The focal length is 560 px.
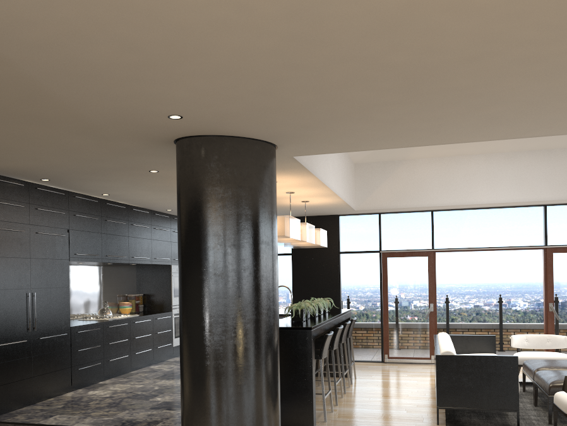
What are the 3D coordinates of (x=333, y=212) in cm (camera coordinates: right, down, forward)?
(88, -1, 1001)

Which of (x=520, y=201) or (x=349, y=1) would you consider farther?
(x=520, y=201)

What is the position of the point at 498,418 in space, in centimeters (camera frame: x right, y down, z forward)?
(234, 223, 592)

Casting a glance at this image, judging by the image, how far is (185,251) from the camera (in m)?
4.43

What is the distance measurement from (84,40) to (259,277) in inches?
93.8

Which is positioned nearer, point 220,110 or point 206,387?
point 220,110

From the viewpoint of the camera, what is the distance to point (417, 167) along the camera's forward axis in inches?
380

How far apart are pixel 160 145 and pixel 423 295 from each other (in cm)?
656

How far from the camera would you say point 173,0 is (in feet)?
7.73

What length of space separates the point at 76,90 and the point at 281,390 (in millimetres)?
3767

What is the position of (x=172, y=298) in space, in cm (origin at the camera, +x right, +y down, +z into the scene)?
(-193, 149, 957)

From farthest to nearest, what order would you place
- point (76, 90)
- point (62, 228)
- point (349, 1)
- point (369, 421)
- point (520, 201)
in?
1. point (520, 201)
2. point (62, 228)
3. point (369, 421)
4. point (76, 90)
5. point (349, 1)

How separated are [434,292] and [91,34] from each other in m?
8.34

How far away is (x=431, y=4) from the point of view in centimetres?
246

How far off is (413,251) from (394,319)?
1259 millimetres

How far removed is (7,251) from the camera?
5838 millimetres

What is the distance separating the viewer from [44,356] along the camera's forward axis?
625 centimetres

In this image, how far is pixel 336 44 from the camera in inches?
112

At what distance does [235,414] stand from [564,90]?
3242 mm

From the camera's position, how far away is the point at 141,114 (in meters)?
3.88

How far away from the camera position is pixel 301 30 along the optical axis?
267 cm

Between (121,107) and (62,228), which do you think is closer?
(121,107)

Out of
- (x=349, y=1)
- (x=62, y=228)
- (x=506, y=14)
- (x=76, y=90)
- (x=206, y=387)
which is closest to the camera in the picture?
(x=349, y=1)
